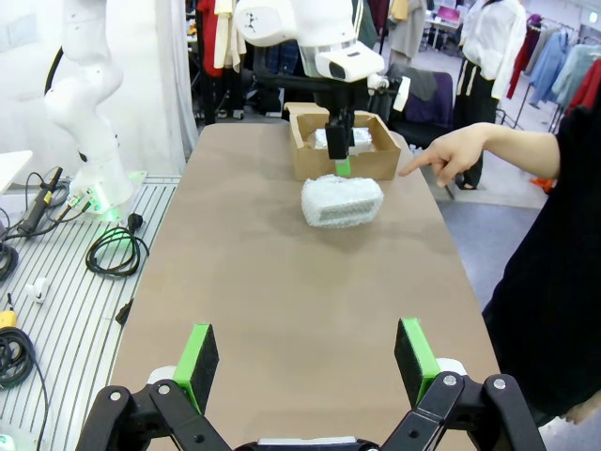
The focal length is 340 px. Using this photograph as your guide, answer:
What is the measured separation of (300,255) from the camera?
0.615 metres

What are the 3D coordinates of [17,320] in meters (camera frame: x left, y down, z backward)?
(0.660, 0.203, -0.577)

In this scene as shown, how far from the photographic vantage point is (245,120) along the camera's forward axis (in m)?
2.945

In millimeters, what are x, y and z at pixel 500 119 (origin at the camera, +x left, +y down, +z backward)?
(-2340, -1334, -3388)

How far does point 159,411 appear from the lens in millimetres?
83

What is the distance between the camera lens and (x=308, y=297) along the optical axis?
54.8 cm

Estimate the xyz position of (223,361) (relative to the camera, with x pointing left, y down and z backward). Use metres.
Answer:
(0.111, 0.182, -0.457)

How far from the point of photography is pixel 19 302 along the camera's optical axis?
24.19 inches

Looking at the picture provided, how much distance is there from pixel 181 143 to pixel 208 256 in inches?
70.15

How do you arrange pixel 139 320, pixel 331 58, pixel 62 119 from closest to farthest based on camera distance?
1. pixel 331 58
2. pixel 139 320
3. pixel 62 119

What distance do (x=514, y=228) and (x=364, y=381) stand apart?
2212mm

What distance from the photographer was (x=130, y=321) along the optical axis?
0.487m

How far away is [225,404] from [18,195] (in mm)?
1100

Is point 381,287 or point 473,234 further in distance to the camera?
point 473,234

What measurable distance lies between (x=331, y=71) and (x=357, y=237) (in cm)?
32.7

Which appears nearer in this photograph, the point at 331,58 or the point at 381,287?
the point at 331,58

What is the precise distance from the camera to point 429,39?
4.654 metres

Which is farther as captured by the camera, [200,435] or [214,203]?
[214,203]

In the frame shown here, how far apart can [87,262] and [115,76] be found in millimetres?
451

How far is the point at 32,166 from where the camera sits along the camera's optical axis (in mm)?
1452

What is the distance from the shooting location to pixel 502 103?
377.4cm

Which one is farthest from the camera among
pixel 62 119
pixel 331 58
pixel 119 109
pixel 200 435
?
pixel 119 109

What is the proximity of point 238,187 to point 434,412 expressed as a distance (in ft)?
2.333
